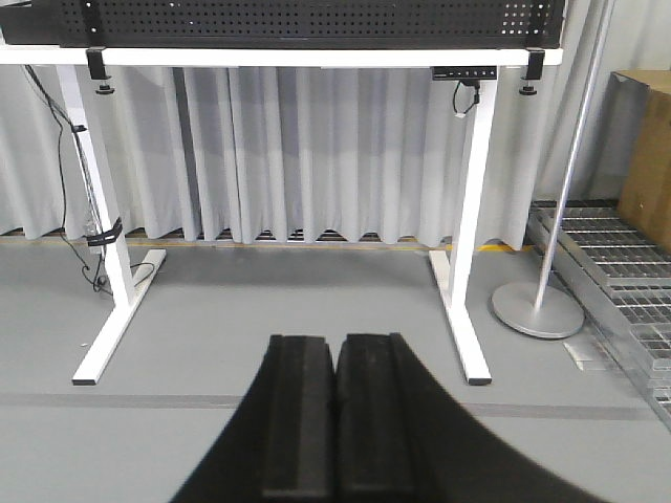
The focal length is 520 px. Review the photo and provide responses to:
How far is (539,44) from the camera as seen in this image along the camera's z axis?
1059 millimetres

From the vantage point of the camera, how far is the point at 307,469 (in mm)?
77

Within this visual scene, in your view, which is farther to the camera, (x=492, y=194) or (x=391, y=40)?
(x=492, y=194)

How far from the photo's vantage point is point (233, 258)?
77.71 inches

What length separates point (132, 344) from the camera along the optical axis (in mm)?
1528

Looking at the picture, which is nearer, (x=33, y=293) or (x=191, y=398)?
(x=191, y=398)

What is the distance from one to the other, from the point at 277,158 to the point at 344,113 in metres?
0.29

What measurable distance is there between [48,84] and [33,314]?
775mm

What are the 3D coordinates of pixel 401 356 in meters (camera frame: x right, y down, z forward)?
(0.014, 0.025, 0.108)

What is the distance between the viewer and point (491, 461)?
74mm

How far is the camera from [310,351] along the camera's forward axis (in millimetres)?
111

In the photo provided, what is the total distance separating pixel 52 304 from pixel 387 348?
184.4 centimetres

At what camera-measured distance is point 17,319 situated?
162.6cm

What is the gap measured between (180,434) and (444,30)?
1073 millimetres

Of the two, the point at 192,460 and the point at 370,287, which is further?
the point at 370,287

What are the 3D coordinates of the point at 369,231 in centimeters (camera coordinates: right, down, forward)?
(14.1, -1.7, 206.9)

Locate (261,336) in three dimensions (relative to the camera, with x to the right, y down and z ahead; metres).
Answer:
(-0.218, 0.305, 1.557)

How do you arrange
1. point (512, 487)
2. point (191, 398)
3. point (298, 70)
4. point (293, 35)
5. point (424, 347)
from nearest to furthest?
point (512, 487) → point (293, 35) → point (191, 398) → point (424, 347) → point (298, 70)

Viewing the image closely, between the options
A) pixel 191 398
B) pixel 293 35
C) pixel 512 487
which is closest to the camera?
pixel 512 487

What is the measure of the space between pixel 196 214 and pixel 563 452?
144.7 cm

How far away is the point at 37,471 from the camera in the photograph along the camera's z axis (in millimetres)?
1144

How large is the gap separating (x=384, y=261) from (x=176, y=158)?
2.781ft

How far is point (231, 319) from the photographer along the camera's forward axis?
64.50 inches
